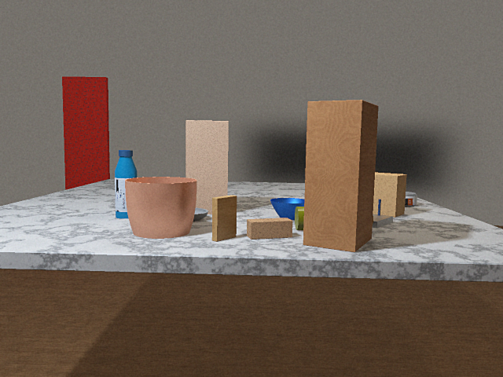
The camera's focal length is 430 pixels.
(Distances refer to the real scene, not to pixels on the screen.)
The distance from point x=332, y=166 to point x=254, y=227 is 17.6 centimeters.
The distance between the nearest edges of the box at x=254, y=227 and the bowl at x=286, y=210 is 12.0 centimeters.
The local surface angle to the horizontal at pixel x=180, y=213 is 83°.
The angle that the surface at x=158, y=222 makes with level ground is 79°.
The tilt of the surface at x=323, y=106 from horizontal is 90°.
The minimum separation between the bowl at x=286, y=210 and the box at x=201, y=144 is 10.3 centimeters.
